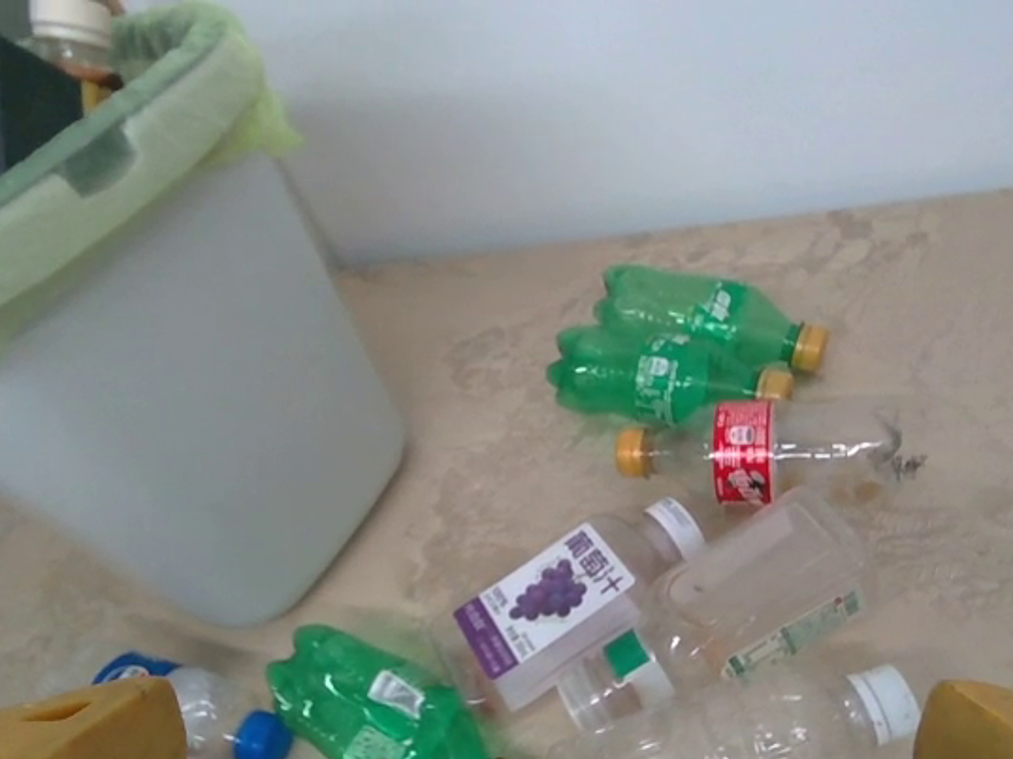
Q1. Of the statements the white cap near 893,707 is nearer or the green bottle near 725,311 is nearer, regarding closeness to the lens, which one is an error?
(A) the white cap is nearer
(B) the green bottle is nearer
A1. B

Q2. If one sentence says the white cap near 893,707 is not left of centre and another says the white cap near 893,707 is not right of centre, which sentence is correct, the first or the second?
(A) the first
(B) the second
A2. A

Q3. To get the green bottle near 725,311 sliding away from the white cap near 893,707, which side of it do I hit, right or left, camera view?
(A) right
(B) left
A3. A

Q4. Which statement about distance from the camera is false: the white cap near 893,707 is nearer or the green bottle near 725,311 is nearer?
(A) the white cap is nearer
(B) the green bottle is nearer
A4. B

